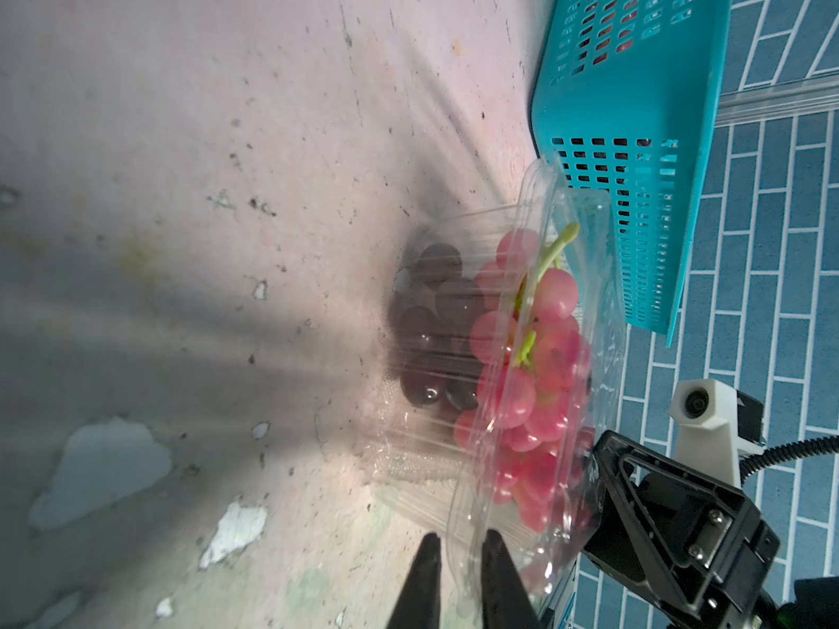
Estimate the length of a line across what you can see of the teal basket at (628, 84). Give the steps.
Actual size ≈ 10.6 cm
Opposite edges: (535, 141), (705, 170)
Size in pixels = √((705 - 535)² + (170 - 141)²) = 172 px
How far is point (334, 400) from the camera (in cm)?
11.8
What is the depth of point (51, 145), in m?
0.060
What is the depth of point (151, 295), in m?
0.074
